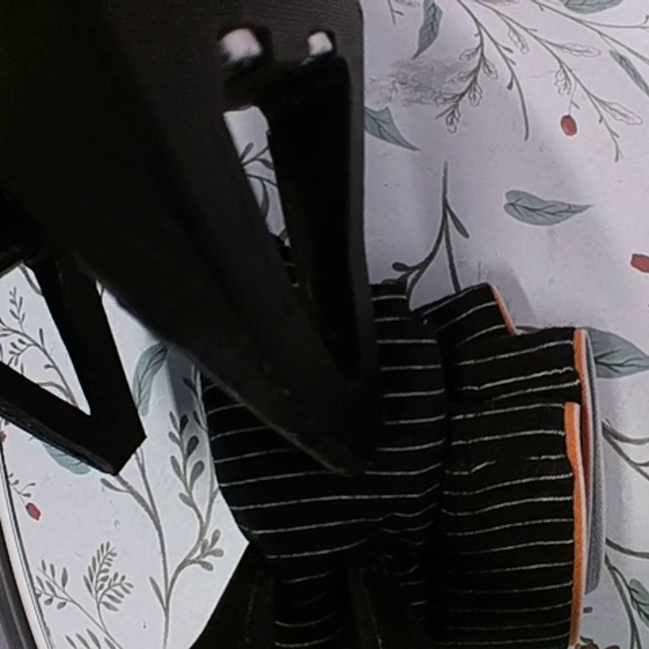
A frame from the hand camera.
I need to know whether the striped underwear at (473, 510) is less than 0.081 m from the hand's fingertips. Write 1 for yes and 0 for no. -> 1
